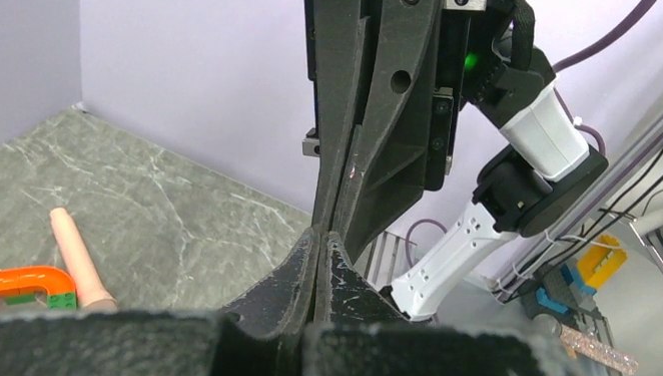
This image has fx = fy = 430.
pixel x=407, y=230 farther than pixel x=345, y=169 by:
31 in.
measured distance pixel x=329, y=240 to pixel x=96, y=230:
28 in.
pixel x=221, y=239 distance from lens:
31 in.
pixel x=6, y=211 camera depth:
27 in.
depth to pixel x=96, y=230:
28 in.
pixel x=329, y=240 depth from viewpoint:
5 in.
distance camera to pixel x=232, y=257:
31 in.
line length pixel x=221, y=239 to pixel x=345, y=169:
26 in.
